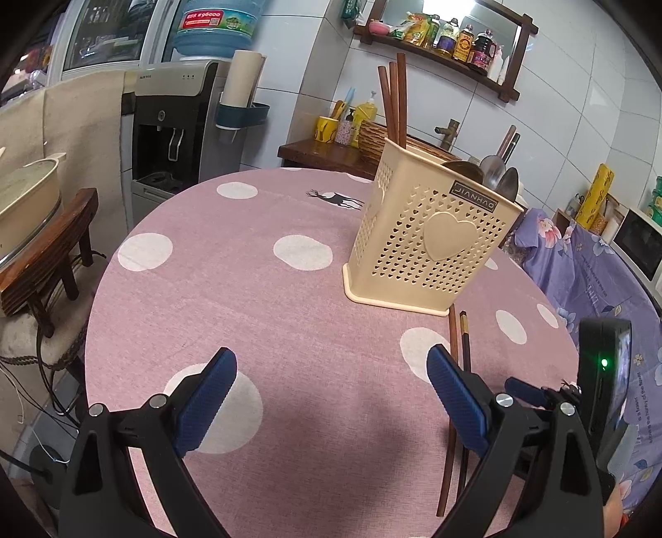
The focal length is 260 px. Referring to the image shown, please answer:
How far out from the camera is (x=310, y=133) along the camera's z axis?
0.901m

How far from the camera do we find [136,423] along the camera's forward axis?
0.050 meters

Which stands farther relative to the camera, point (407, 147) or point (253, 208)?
point (253, 208)

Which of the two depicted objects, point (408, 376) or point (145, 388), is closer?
point (145, 388)

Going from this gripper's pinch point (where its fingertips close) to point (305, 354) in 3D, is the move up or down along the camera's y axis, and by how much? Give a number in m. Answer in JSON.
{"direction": "down", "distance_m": 0.027}

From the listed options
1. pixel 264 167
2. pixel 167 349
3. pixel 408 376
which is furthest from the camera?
pixel 264 167

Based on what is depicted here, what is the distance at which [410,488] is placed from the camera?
0.408 ft

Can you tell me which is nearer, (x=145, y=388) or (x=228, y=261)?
(x=145, y=388)

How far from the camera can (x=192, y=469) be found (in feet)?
0.337

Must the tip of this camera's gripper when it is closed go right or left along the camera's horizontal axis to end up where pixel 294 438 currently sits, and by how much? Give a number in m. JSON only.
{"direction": "left", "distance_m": 0.024}

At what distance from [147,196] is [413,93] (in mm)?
1139

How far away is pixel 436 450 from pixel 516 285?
1.391 ft

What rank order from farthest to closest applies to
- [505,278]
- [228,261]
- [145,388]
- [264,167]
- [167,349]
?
[264,167]
[505,278]
[228,261]
[167,349]
[145,388]

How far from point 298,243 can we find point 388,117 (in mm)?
182

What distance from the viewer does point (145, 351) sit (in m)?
0.150

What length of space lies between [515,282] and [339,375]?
464 mm

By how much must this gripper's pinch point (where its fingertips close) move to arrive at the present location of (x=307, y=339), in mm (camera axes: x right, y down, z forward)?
(-20, 17, 78)

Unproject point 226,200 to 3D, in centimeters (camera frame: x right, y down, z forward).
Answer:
(-15.9, -11.7, 35.1)

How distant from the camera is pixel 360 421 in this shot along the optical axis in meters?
0.162

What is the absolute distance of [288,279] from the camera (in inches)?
10.14

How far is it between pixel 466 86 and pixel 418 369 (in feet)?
3.932

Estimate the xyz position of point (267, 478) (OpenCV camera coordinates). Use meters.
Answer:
(-0.039, 0.122, 0.115)

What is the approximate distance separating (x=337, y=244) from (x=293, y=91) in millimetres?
652

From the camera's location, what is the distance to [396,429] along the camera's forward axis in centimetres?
16.2

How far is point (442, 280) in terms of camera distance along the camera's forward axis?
9.69 inches

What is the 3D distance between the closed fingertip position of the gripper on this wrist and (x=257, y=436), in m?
0.082

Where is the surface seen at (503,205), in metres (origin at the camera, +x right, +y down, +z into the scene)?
(0.156, -0.066, 0.185)
